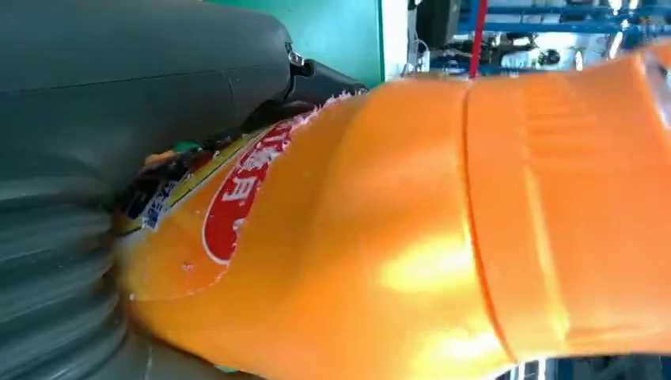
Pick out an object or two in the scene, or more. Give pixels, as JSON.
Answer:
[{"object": "bottle", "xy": [436, 238]}]

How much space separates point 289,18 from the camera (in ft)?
1.577
